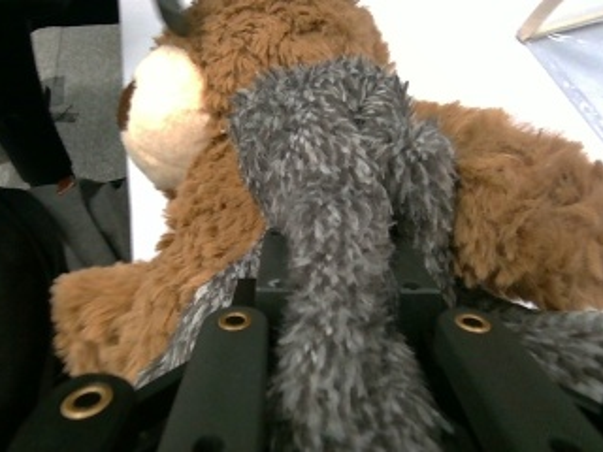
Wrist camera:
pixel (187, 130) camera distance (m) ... 0.161
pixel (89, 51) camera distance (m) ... 1.426
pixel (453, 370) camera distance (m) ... 0.064
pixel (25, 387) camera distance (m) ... 0.258
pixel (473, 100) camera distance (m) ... 0.283
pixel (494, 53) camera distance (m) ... 0.306
